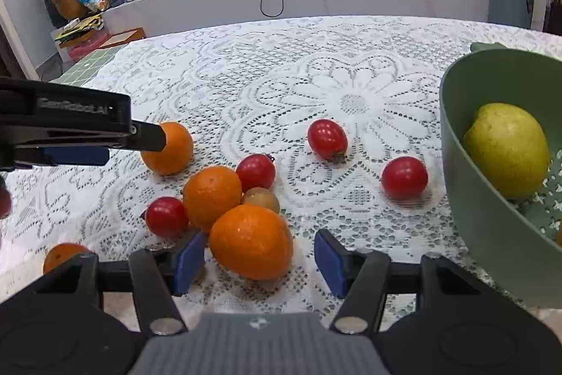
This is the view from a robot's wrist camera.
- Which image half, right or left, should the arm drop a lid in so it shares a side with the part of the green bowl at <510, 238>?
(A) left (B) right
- B
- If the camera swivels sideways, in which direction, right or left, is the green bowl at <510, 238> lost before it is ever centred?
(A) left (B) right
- A
